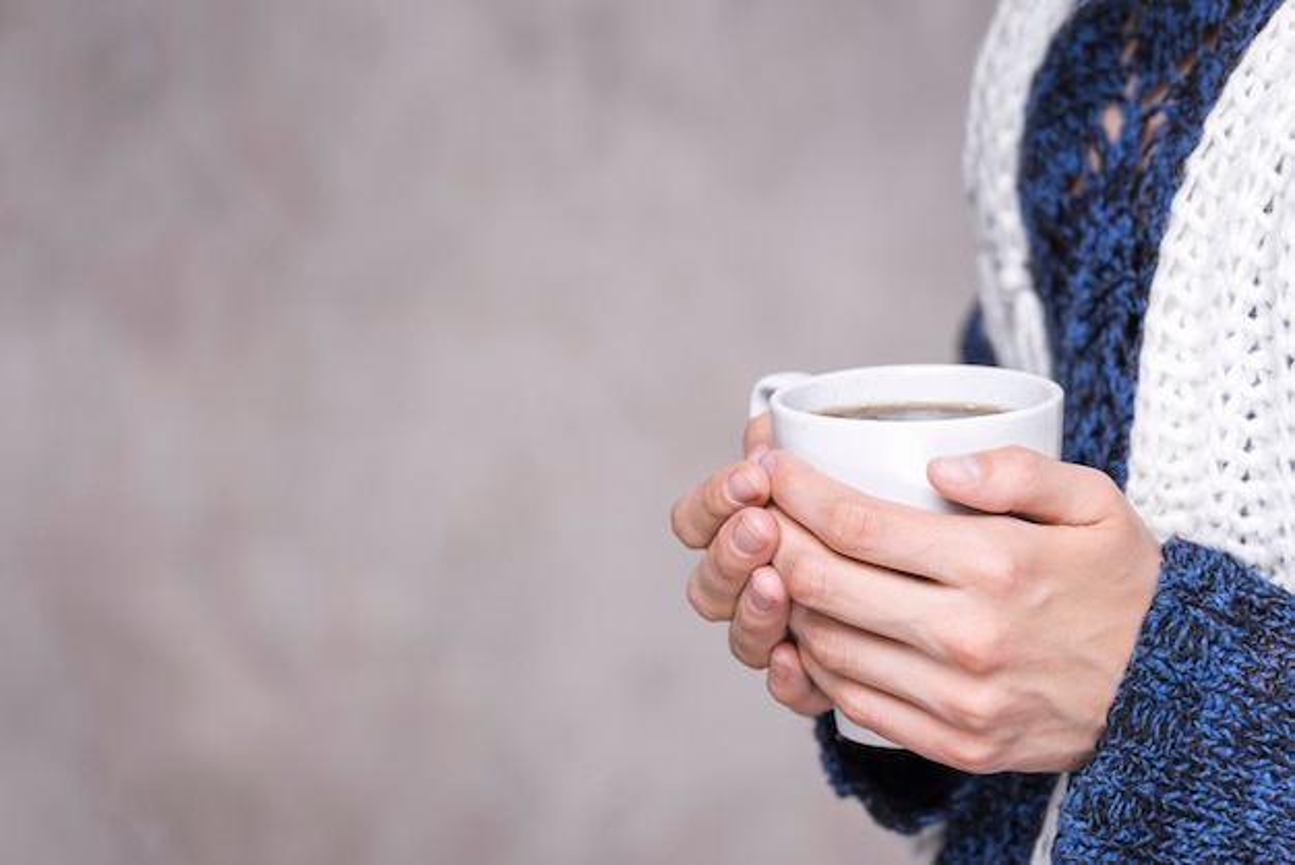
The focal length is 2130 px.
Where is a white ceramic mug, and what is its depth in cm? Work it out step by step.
Position in the image: (905, 439)
Edges: (780, 448), (1058, 398)
Span in the image = √((1058 − 780)² + (448 − 398)²) = 282 px
True span ≈ 8.8 cm
Depth = focal length × true span ÷ span in the image = 2130 × 8.8 ÷ 282 = 66.5 cm
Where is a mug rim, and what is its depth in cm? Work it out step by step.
Position in the image: (917, 373)
Edges: (770, 396), (1060, 388)
Span in the image = √((1060 − 770)² + (396 − 388)²) = 290 px
True span ≈ 9.2 cm
Depth = focal length × true span ÷ span in the image = 2130 × 9.2 ÷ 290 = 67.6 cm
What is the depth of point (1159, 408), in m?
0.712
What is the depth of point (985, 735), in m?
0.675
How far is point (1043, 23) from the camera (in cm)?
80.3
